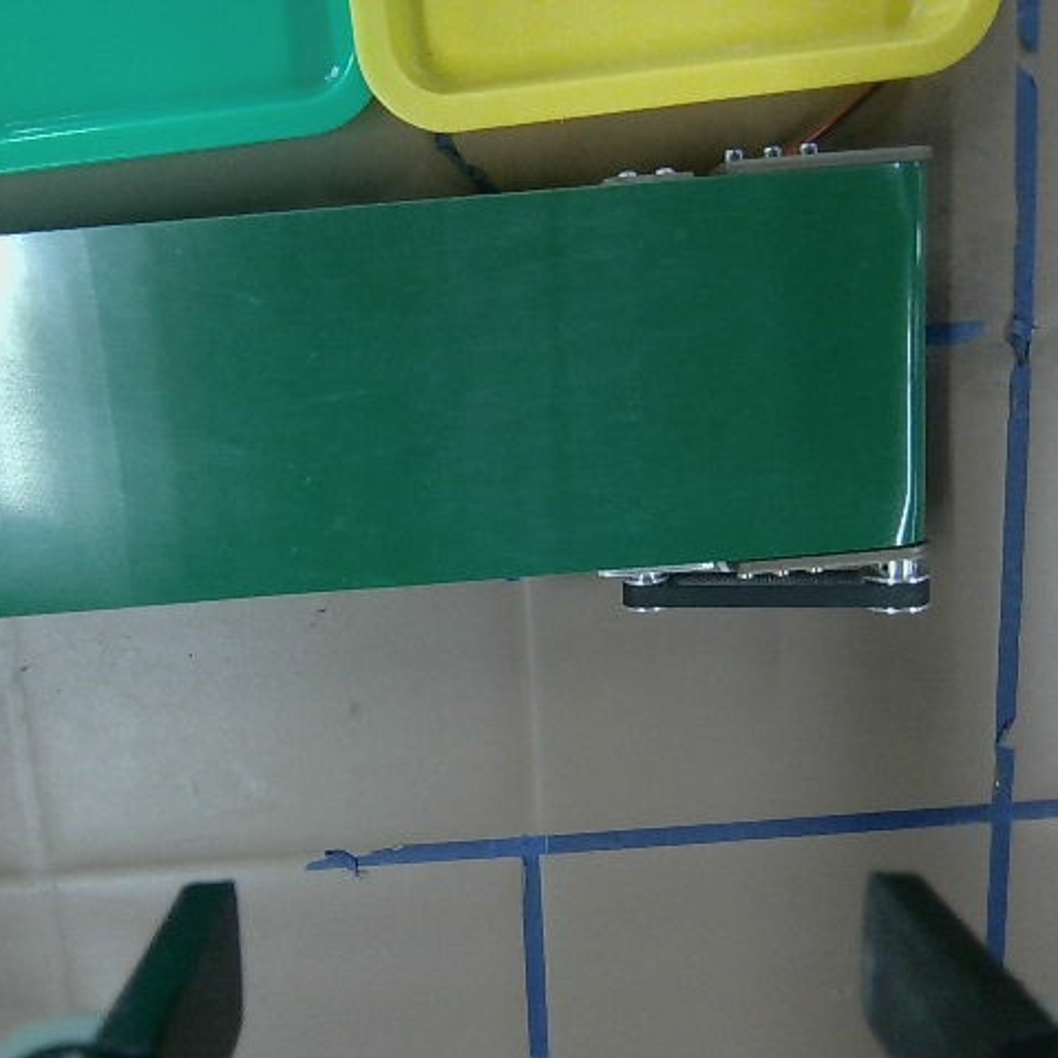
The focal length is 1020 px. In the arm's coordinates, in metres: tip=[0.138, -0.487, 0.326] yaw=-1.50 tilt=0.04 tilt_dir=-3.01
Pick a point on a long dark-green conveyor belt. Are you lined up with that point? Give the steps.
Long dark-green conveyor belt: pixel (646, 381)
Going straight down, the gripper lands at: (496, 560)
Offset right in the picture ≈ 0.057 m
Offset up in the picture ≈ 0.083 m
Picture right, in the arm's axes = (cos(yaw), sin(yaw)) = (cos(-1.50), sin(-1.50)) = (0.071, -0.997)
Picture up, in the arm's axes = (-sin(yaw), cos(yaw)) = (0.997, 0.071)
Move = offset right · picture right + offset up · picture up = 0.057 · (0.071, -0.997) + 0.083 · (0.997, 0.071) = (0.087, -0.051) m
Target = tip + move = (0.138, -0.487) + (0.087, -0.051) = (0.225, -0.538) m
Distance to move = √(0.087² + (-0.051)²) = 0.101 m
Lined up (within 0.02 m)? 0.101 ≥ 0.02, so no
